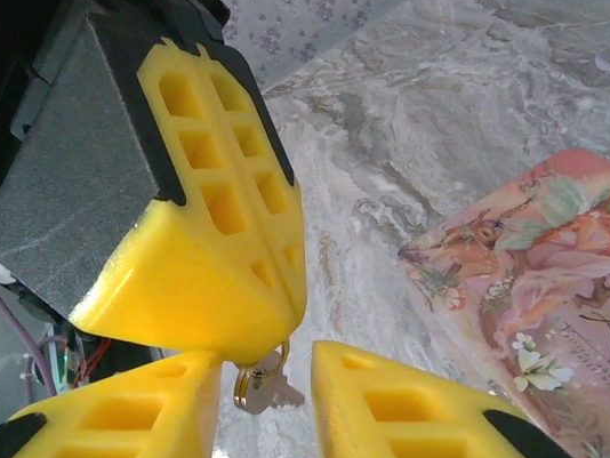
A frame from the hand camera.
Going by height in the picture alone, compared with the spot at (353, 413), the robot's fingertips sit higher.
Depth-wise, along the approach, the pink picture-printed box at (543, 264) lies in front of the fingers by 18.8 cm.
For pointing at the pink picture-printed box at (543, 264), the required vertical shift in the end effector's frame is down.
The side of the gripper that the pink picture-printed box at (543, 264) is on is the right.
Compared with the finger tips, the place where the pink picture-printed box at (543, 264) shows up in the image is higher.
